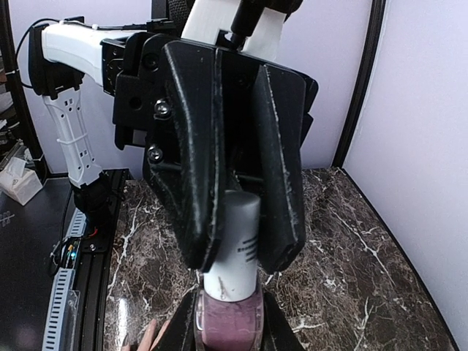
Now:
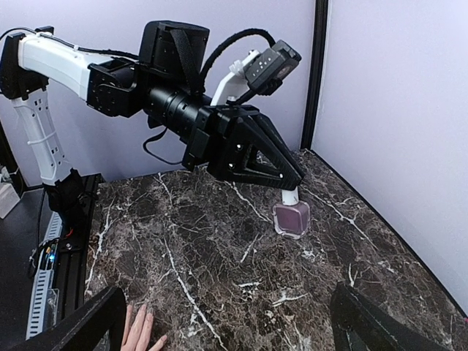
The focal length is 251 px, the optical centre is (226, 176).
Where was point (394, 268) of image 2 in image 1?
[407, 306]
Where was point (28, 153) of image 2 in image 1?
[55, 140]
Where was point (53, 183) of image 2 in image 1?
[79, 186]
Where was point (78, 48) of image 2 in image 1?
moved
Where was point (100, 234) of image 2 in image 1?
[125, 237]
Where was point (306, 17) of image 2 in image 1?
[357, 34]
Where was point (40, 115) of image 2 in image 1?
[70, 116]
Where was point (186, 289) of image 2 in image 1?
hidden
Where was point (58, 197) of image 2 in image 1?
[83, 200]
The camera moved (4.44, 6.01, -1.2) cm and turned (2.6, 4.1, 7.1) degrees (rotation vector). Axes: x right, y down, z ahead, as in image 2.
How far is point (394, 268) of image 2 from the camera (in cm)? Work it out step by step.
Match in image 1: (407, 306)
Lens distortion: too large to triangulate
Estimated depth ≈ 43.5 cm
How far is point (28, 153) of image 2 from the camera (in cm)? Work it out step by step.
Match in image 1: (55, 140)
Lens distortion: too large to triangulate
Estimated depth ≈ 61.0 cm
